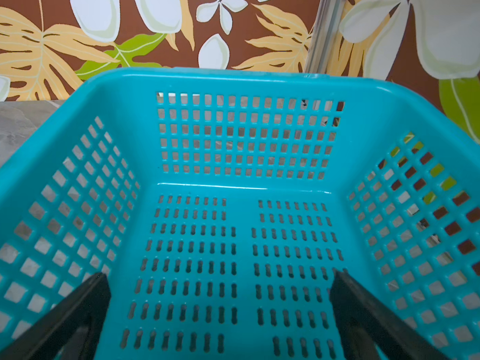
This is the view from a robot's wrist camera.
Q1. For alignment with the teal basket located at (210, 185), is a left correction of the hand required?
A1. Yes

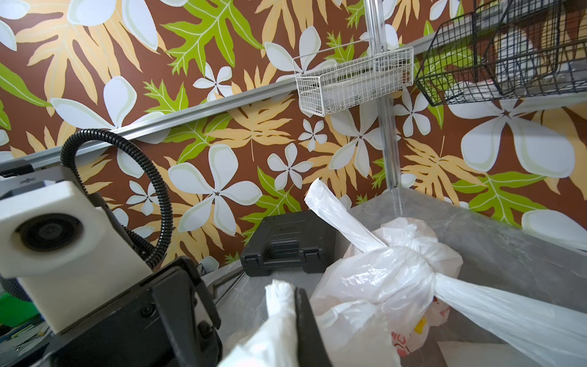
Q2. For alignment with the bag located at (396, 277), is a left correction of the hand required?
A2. No

